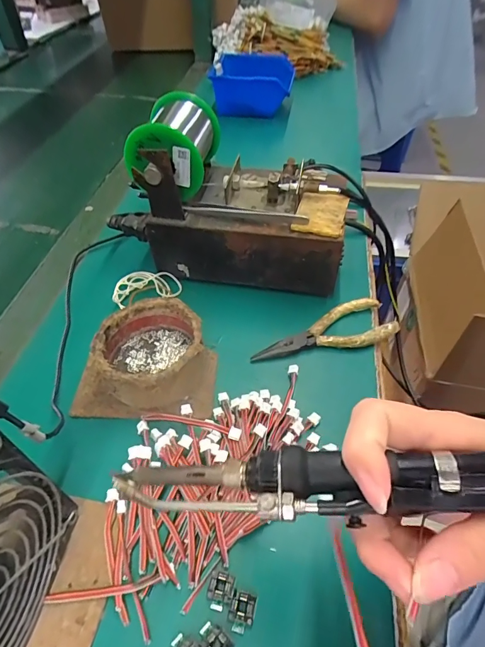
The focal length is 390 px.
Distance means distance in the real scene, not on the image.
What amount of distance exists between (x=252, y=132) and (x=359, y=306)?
468 mm

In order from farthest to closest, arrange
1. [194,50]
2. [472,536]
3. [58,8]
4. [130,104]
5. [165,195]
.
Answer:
1. [58,8]
2. [194,50]
3. [130,104]
4. [165,195]
5. [472,536]

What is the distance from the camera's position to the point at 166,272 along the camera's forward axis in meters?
0.395

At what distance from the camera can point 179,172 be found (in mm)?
341

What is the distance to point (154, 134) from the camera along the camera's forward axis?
1.048 ft

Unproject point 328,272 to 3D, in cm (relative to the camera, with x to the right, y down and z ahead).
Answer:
(7.9, -4.7, 35.9)

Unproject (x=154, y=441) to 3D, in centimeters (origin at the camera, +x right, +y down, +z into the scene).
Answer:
(-6.4, 8.5, 28.3)

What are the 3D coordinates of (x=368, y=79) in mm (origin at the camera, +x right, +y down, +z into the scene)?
(317, -616, 987)

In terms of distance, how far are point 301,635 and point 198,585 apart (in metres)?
0.062

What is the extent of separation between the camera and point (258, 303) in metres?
0.400

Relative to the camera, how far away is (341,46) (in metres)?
1.036

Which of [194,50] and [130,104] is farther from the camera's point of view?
[194,50]

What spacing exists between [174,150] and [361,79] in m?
0.890

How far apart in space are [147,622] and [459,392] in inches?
23.21

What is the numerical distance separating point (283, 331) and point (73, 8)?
48.58 inches

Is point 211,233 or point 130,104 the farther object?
point 130,104

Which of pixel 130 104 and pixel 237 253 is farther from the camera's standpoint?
pixel 130 104

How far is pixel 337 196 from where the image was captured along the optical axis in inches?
14.21

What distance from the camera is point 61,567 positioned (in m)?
0.233

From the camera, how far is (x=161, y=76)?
3.103 feet

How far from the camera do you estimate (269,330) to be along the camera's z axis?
0.414m

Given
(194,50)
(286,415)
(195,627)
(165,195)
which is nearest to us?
(195,627)

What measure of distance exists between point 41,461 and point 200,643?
0.515 feet
